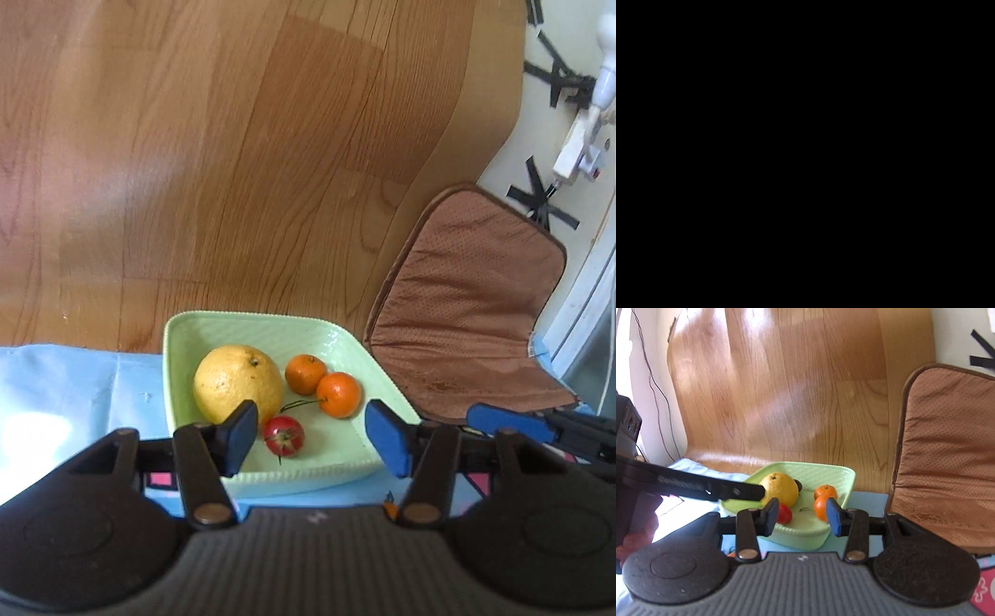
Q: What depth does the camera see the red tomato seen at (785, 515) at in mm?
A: 247 millimetres.
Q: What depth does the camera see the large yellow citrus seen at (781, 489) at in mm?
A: 270 millimetres.
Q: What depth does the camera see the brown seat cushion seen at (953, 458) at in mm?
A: 244 millimetres.
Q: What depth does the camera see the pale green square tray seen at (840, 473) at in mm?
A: 313 millimetres.
